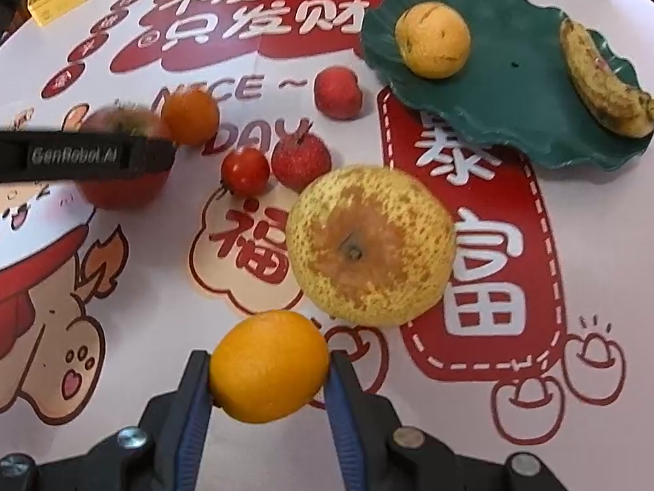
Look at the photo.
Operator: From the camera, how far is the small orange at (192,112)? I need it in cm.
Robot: The depth is 23.0 cm.
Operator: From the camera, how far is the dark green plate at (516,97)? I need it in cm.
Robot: The depth is 22.2 cm.
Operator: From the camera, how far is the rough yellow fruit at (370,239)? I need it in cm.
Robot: The depth is 14.0 cm.
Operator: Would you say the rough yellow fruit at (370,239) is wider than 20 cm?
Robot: no
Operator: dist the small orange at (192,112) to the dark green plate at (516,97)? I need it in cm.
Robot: 21.9 cm or so.
